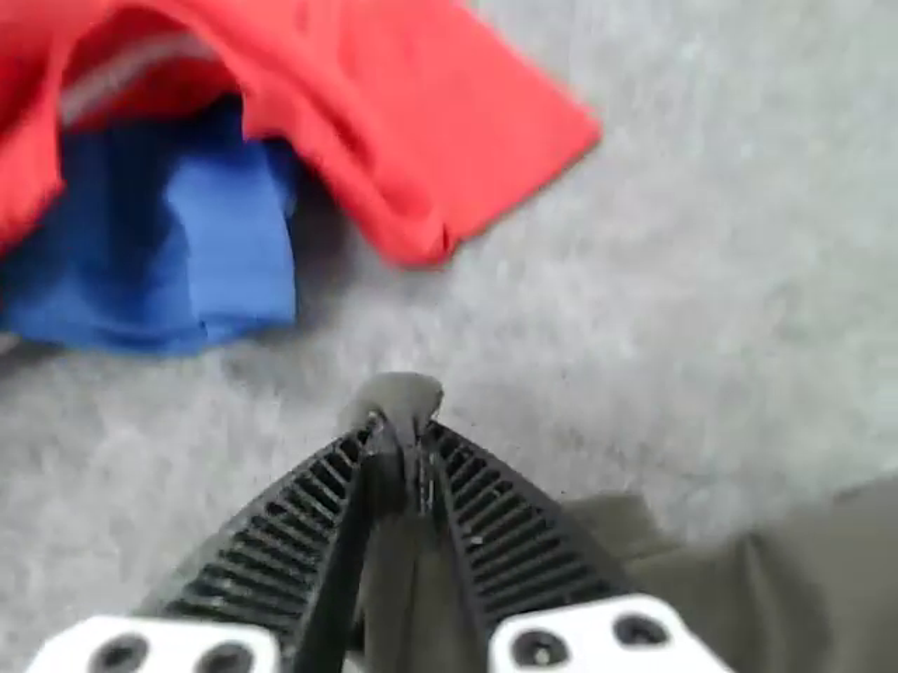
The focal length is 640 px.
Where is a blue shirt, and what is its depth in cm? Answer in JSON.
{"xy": [156, 239], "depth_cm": 19.7}
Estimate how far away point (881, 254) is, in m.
0.240
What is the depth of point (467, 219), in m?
0.223
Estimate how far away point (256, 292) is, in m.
0.174
